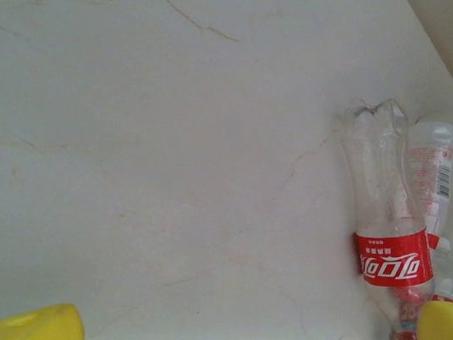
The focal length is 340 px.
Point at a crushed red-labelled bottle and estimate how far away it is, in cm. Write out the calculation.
Pixel: (392, 236)
Endpoints: (356, 238), (425, 227)
Apparent span = sqrt((425 - 356)^2 + (238 - 227)^2) = 70 px
Physical span: about 5.9 cm
Distance = focal length * physical span / apparent span = 340 * 5.9 / 70 = 28.7 cm
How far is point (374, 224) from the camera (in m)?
0.301
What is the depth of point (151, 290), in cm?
17.7
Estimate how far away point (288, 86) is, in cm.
27.4
